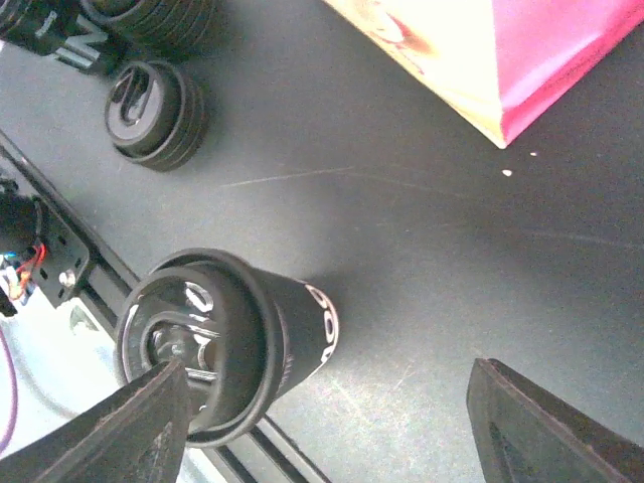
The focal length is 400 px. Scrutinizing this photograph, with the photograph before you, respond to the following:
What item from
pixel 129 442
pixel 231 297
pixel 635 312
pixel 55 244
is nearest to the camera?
pixel 129 442

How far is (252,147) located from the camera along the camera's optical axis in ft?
1.034

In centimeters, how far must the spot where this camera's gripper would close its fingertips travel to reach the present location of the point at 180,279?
9.9

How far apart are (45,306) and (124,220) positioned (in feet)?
0.432

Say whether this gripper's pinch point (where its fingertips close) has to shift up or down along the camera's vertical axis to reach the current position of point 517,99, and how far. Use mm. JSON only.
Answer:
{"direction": "up", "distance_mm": 100}

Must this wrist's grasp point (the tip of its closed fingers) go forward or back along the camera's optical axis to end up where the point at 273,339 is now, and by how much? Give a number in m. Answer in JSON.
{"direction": "forward", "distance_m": 0.066}

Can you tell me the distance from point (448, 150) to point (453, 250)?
0.210ft

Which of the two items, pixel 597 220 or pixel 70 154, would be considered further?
pixel 70 154

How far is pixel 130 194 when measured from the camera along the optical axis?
1.202 ft

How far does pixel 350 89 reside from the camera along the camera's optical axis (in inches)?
11.23

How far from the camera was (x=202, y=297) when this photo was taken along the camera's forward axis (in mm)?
165

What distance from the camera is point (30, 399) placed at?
0.392 metres

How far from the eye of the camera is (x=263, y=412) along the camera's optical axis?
163 mm

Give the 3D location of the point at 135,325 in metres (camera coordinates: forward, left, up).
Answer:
(0.178, 0.083, -0.038)

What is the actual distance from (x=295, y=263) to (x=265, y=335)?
0.127 metres

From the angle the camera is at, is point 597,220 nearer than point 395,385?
Yes

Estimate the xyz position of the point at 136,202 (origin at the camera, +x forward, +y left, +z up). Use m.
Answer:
(0.362, 0.168, 0.037)

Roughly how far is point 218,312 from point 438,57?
144mm

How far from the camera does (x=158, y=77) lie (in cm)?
30.6

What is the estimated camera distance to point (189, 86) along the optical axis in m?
0.320

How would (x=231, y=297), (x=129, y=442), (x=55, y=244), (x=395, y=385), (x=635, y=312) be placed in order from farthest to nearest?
(x=55, y=244) → (x=395, y=385) → (x=635, y=312) → (x=231, y=297) → (x=129, y=442)

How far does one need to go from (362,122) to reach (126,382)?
215 mm

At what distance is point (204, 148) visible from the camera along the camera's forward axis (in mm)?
336

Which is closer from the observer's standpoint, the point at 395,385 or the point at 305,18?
the point at 395,385

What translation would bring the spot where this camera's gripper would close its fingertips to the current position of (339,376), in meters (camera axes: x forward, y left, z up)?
(0.167, -0.012, -0.056)

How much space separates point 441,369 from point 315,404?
0.290 feet

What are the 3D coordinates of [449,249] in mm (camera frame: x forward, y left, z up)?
(244, -81, -4)
